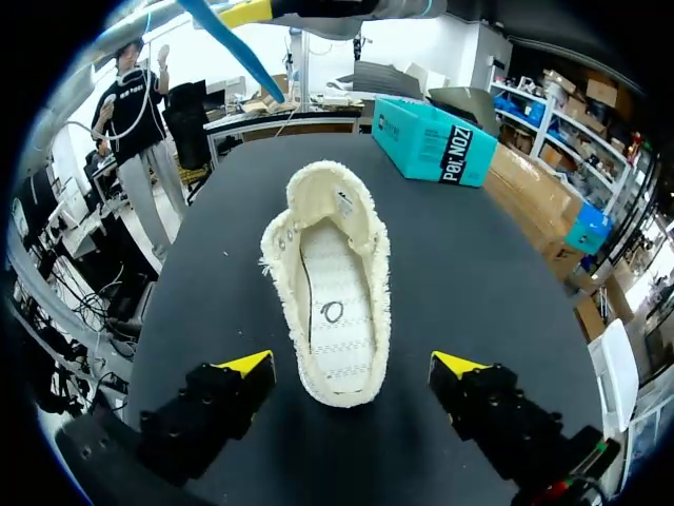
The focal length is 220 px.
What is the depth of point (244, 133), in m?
1.068
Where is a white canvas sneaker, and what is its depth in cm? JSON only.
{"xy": [342, 316], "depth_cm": 21.2}
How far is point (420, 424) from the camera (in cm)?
16.1
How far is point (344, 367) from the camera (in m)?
0.180
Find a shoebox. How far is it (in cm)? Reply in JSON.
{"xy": [429, 142], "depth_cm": 37.8}
